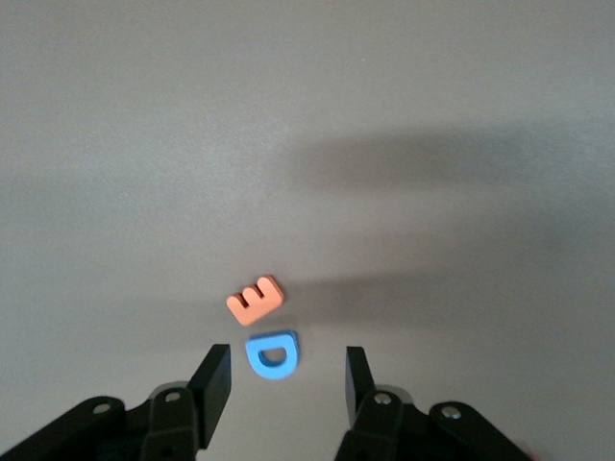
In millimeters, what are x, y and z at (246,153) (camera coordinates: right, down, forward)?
(-38, -48, 220)

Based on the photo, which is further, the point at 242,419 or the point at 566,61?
the point at 242,419

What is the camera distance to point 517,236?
0.708ft

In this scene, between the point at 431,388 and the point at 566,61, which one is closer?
the point at 566,61

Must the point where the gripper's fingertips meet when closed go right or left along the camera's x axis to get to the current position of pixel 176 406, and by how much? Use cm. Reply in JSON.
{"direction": "left", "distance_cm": 2.9}

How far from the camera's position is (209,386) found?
128 mm

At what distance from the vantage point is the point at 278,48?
20.8 cm

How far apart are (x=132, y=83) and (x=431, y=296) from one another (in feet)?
0.720

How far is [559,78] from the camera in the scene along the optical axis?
0.200 m

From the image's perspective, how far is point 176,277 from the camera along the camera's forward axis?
23.6cm

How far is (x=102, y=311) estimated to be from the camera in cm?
24.4

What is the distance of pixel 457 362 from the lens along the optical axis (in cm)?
23.2

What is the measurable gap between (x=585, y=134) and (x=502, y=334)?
4.87 inches

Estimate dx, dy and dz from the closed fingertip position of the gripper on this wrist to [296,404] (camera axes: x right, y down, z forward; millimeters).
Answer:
(1, 51, 82)

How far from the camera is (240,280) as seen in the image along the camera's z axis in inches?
9.20

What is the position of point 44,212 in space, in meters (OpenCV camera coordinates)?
(-0.170, -0.014, 0.235)

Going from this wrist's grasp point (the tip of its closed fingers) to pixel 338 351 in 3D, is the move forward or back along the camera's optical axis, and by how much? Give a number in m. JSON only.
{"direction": "forward", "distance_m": 0.073}

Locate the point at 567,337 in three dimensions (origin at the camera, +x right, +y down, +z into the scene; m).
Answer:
(0.156, 0.063, 0.224)

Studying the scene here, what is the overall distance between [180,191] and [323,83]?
0.106 meters

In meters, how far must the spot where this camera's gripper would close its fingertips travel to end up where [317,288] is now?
0.074

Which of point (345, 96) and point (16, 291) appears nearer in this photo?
point (345, 96)

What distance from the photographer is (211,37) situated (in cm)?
21.0

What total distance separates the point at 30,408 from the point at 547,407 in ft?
1.145

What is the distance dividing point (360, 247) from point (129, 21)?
187 mm

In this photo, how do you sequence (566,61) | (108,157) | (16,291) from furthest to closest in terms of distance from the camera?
1. (16,291)
2. (108,157)
3. (566,61)

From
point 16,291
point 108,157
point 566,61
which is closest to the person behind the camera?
point 566,61

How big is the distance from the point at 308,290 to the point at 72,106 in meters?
0.181
